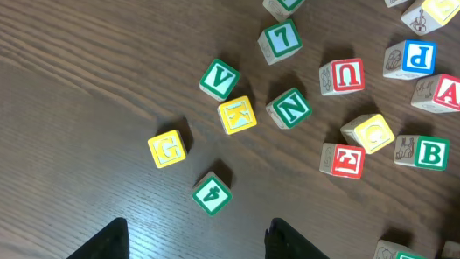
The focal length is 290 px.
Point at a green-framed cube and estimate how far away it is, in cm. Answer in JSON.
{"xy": [221, 77], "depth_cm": 27.4}
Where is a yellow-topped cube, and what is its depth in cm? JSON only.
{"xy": [366, 133], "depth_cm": 27.0}
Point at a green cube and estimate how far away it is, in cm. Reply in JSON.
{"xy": [212, 195], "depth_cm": 27.5}
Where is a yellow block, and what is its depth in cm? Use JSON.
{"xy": [164, 143], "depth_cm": 27.6}
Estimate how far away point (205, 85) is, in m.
0.27
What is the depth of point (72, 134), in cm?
30.9
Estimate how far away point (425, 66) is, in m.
0.27
